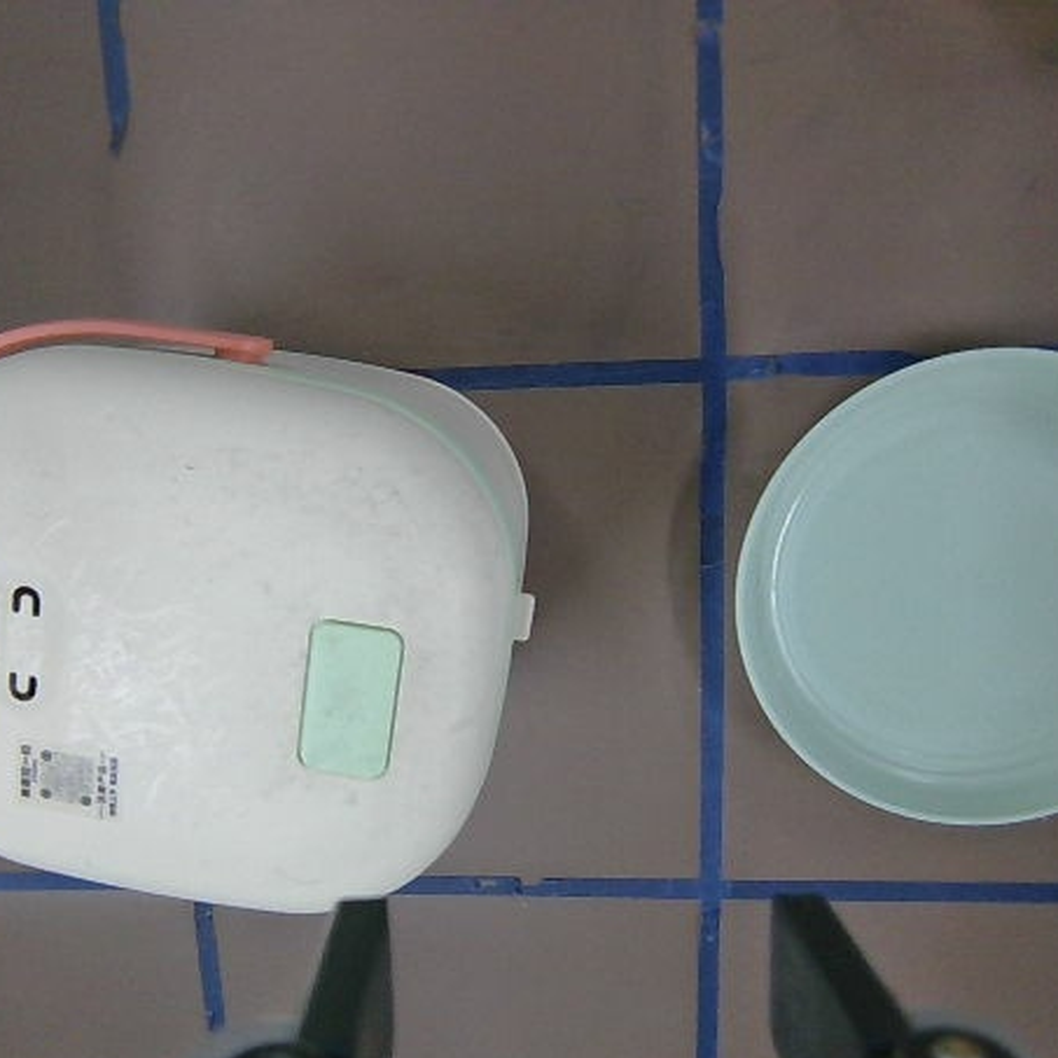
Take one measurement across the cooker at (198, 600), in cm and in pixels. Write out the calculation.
Real span ≈ 17.1 cm
Edge pixels: (149, 894), (243, 334)
Apparent span = √((243 − 149)² + (894 − 334)²) = 568 px
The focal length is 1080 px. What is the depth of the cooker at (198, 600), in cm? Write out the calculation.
Distance = focal length × real span / apparent span = 1080 × 17.1 / 568 = 32.5 cm
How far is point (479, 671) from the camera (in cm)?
30.4
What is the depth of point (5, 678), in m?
0.306
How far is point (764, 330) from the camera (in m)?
0.445
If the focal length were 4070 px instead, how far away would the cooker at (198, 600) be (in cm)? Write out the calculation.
Distance = focal length × real span / apparent span = 4070 × 17.1 / 568 = 122.5 cm
